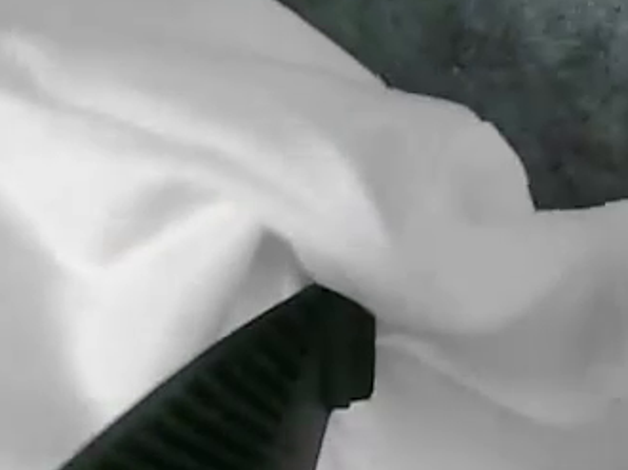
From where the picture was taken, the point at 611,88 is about 4.5 in away.
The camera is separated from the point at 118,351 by 5.4 in.
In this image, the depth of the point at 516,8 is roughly 4.4 in.
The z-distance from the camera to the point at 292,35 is 4.5 in.
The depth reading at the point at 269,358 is 4.4 in.
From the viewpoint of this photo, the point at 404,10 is 4.5 in away.
